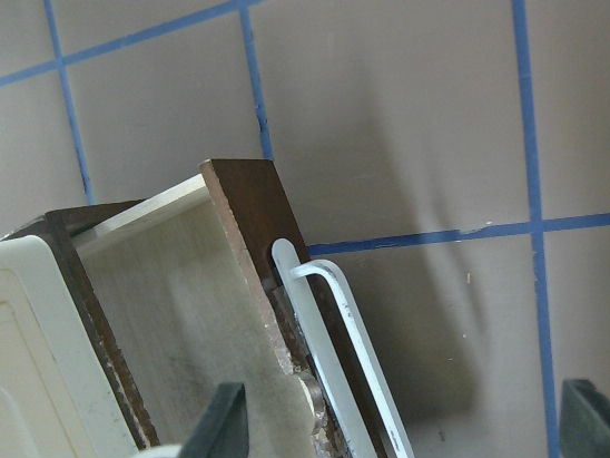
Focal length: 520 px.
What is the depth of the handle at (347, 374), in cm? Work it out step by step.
Actual span ≈ 3.7 cm
Endpoints: (323, 384), (377, 363)
Apparent span = √((377 − 323)² + (384 − 363)²) = 58 px
Distance = focal length × actual span / apparent span = 520 × 3.7 / 58 = 33.2 cm
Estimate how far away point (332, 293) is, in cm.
36.4
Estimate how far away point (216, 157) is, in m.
0.511
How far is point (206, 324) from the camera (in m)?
0.407
